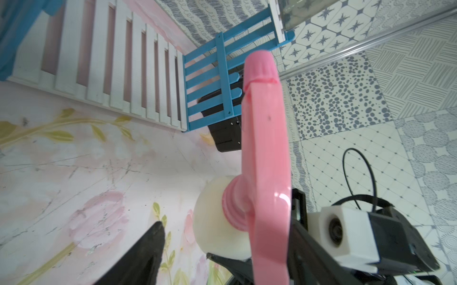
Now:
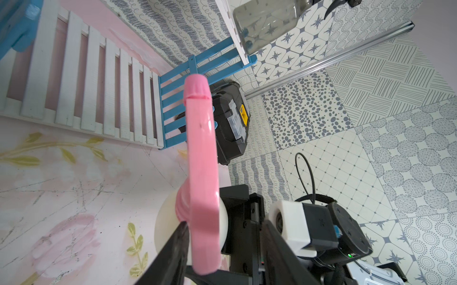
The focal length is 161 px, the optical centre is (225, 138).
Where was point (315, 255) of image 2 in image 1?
[375, 271]
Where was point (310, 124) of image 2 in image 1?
[341, 114]
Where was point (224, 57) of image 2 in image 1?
[255, 34]
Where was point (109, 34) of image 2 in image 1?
[135, 8]
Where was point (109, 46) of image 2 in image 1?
[136, 20]
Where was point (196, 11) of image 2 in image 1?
out of view
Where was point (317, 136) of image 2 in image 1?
[348, 128]
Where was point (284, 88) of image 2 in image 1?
[314, 73]
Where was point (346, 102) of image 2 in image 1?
[387, 91]
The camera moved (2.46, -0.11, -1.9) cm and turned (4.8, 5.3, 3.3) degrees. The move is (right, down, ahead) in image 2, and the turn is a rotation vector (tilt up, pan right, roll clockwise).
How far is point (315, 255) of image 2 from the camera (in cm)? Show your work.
Same point in image 1: (375, 271)
Lens distortion: small, but non-square pixels can throw off triangulation
Estimated depth ~ 13.6 cm
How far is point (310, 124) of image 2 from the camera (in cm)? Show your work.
Same point in image 1: (341, 114)
Lens distortion: small
With the camera's turn undone = (341, 114) rotated by (-4.8, -5.3, -3.3) degrees = (318, 123)
Parallax in x = 318 - 310 = 8 px, too small to triangulate
Estimated depth ~ 78.4 cm
